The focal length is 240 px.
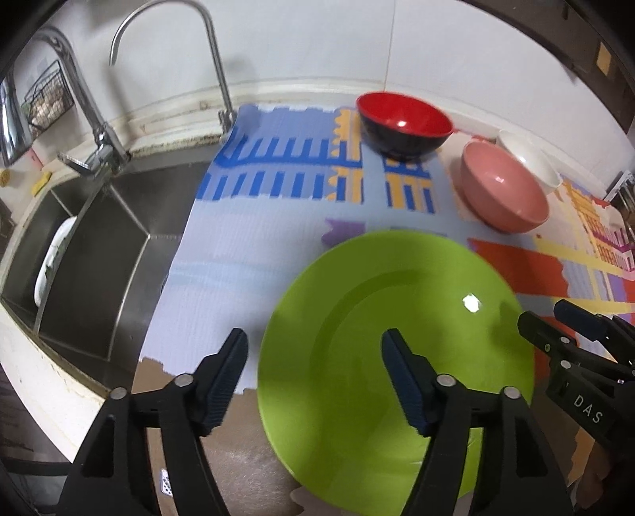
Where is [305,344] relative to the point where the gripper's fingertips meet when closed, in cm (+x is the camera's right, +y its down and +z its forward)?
(-0.6, 1.2, 1.7)

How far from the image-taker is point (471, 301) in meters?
0.16

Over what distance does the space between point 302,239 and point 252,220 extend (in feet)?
0.17

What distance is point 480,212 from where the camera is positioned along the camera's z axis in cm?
20.6

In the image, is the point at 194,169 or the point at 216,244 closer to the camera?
the point at 216,244

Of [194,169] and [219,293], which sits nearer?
[219,293]

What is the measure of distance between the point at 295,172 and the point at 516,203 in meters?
0.27

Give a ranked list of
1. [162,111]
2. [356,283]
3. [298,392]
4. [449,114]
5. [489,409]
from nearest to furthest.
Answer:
[489,409] → [298,392] → [356,283] → [449,114] → [162,111]

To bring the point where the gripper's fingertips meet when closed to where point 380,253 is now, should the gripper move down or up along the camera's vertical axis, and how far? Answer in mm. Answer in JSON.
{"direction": "up", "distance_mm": 47}

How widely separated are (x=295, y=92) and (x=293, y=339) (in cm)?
34.2

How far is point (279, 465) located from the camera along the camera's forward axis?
12.5 centimetres

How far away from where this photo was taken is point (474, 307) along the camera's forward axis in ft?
0.53

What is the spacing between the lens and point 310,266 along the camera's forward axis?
6.56 inches

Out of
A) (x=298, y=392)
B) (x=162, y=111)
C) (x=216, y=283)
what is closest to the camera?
(x=298, y=392)

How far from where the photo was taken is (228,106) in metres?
0.25

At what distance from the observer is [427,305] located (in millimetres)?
170

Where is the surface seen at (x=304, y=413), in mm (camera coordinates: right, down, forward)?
(-6, 85, 128)

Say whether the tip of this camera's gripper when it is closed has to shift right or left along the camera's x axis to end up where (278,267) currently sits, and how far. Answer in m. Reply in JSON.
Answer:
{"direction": "left", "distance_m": 0.030}

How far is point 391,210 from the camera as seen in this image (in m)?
0.23

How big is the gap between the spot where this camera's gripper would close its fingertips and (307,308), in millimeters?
28

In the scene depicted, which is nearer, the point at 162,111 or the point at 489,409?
the point at 489,409

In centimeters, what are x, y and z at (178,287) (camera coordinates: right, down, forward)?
(-12.2, 1.5, 19.5)

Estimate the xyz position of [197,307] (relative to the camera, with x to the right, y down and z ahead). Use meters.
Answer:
(-0.098, 0.031, 0.184)

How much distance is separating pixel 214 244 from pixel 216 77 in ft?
0.96

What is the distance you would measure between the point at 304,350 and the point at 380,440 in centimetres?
8.1

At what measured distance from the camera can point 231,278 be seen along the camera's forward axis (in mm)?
194

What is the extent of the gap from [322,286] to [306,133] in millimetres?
229
